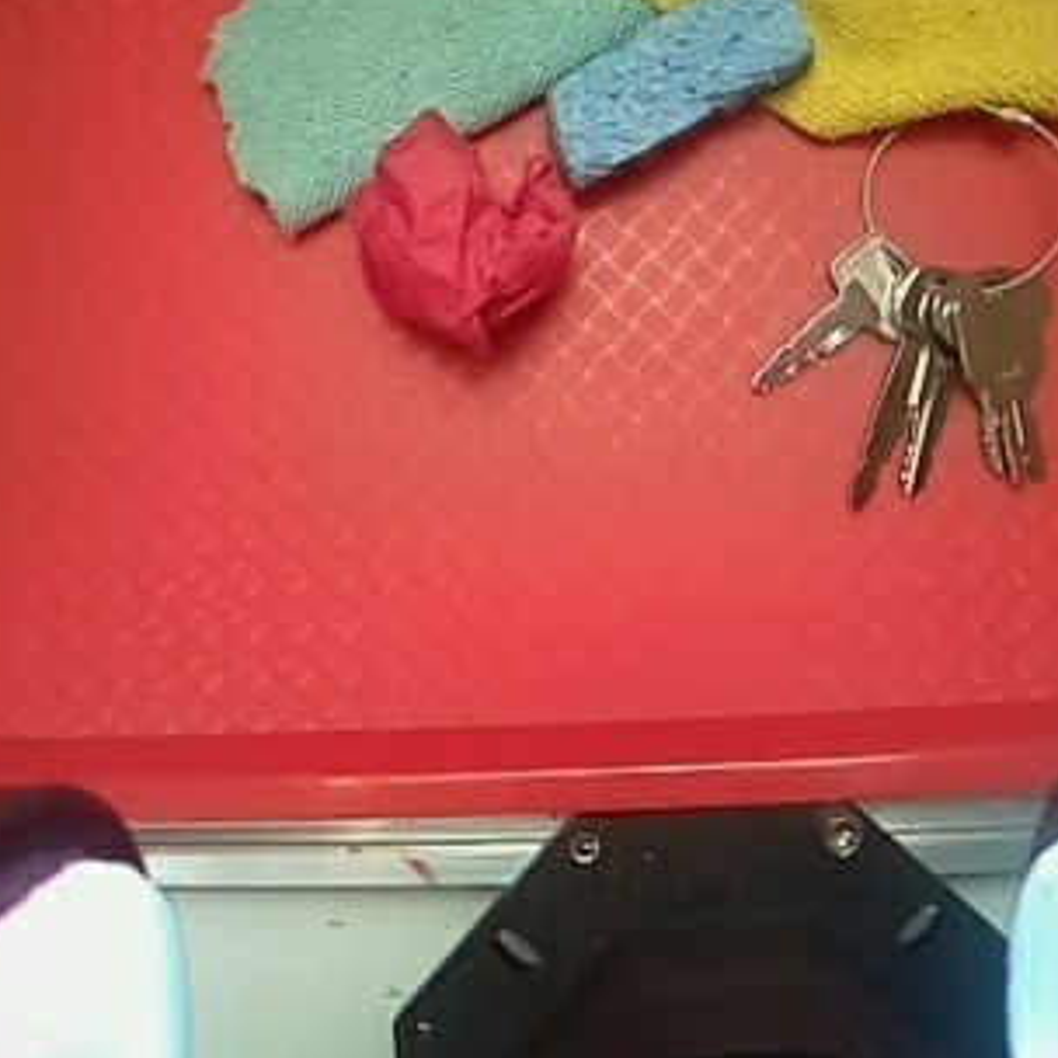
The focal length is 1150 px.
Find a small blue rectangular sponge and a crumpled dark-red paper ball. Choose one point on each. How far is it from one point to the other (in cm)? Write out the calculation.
Small blue rectangular sponge: pixel (687, 67), depth ≈ 26.7 cm
Crumpled dark-red paper ball: pixel (464, 231), depth ≈ 25.6 cm
Offset across the image ≈ 6.5 cm
Depth offset = 26.7 − 25.6 = 1.1 cm
Straight-line distance = √(offset across the image² + depth offset²) = √(6.5² + 1.1²) = 6.6 cm
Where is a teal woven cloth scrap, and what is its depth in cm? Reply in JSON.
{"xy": [398, 40], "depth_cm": 28.4}
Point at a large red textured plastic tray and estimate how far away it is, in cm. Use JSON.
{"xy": [544, 600], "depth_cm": 27.8}
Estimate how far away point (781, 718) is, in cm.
27.2
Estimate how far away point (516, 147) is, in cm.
28.7
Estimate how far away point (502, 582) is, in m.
0.279
